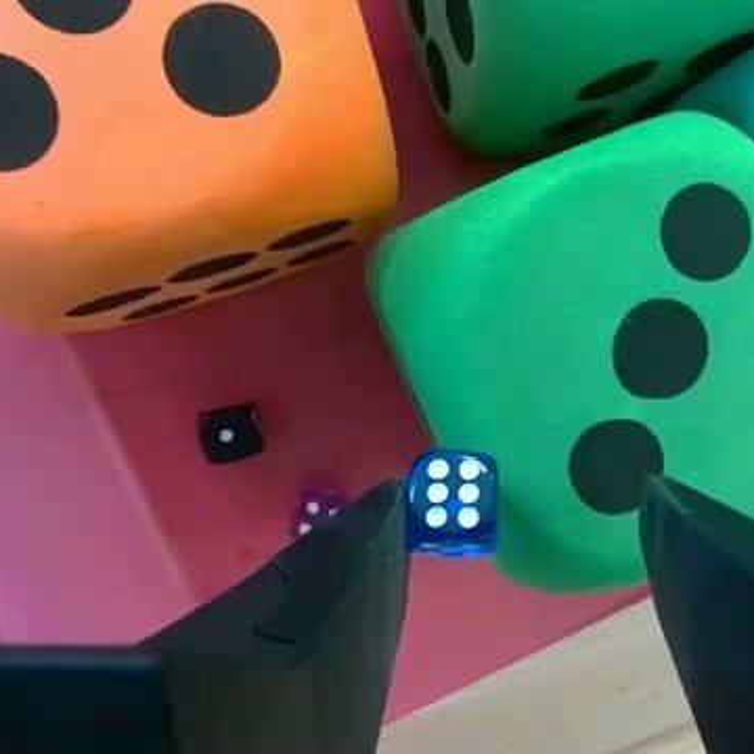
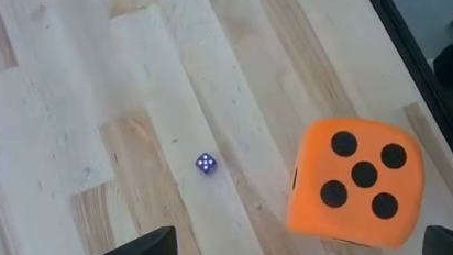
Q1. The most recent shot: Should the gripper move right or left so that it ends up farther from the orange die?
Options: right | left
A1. left

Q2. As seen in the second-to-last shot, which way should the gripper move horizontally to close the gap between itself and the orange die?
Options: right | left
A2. left

